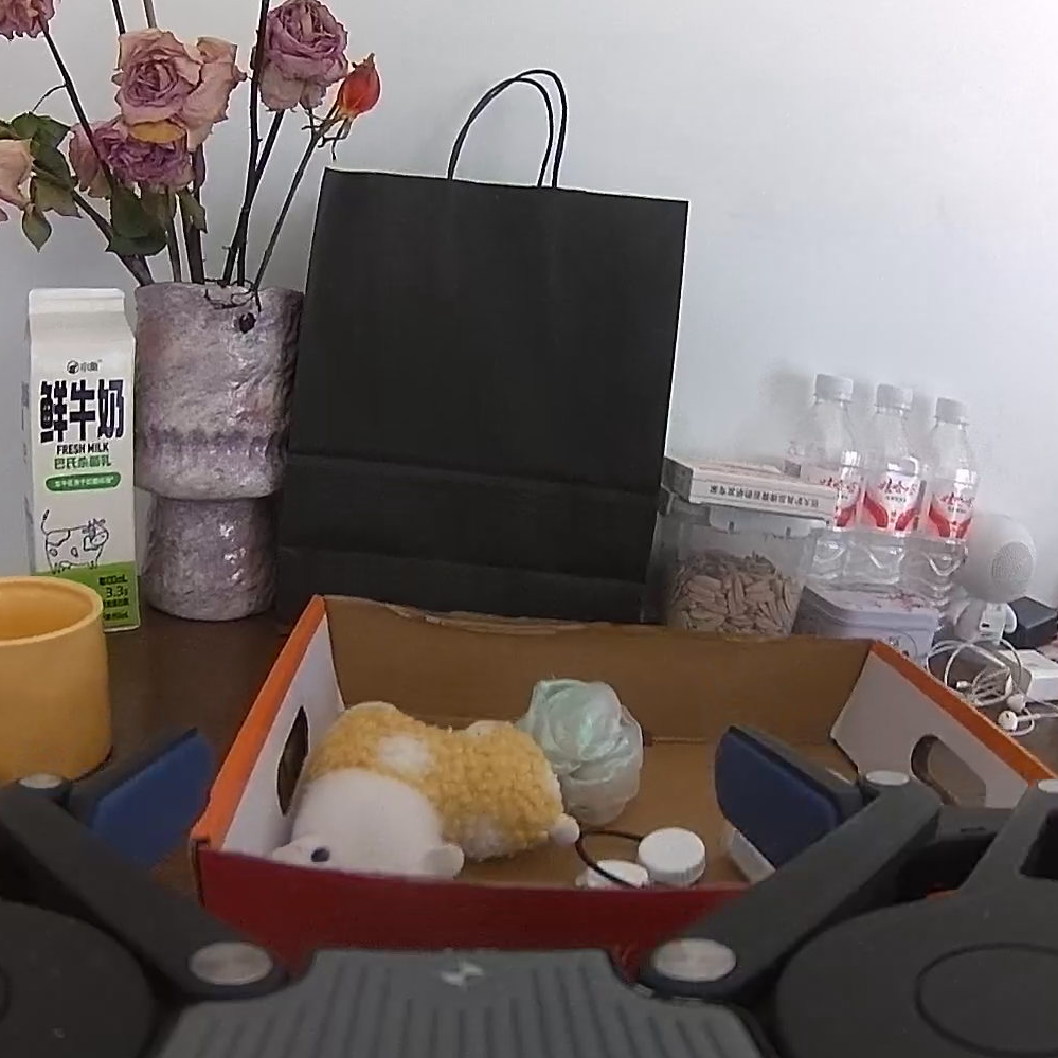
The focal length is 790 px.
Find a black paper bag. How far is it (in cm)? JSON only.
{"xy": [483, 335], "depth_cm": 51.5}
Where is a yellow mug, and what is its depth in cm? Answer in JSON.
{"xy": [13, 698], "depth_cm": 30.0}
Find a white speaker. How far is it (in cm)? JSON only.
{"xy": [996, 573], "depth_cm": 59.4}
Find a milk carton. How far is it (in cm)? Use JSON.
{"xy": [77, 329], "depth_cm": 46.2}
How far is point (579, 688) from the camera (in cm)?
35.8
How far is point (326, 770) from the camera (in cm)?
28.7
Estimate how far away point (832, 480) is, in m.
0.59
